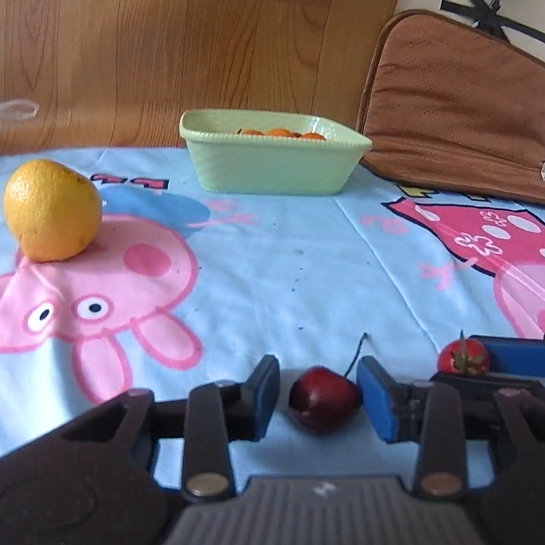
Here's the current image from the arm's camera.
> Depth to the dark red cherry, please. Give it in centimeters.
13.8 centimeters, roughly.
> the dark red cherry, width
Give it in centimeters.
2.6 centimeters, roughly.
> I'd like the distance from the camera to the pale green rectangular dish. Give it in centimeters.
It's roughly 30.9 centimeters from the lens.
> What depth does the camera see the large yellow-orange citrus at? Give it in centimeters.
It's roughly 17.6 centimeters from the lens.
